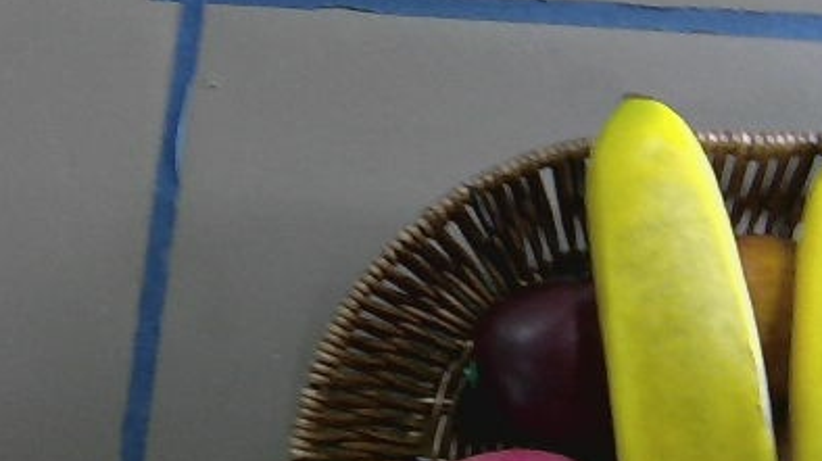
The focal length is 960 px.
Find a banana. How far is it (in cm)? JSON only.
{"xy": [674, 305], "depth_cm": 25.5}
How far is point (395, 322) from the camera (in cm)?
32.7
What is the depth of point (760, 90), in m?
0.35
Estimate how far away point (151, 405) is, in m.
0.36
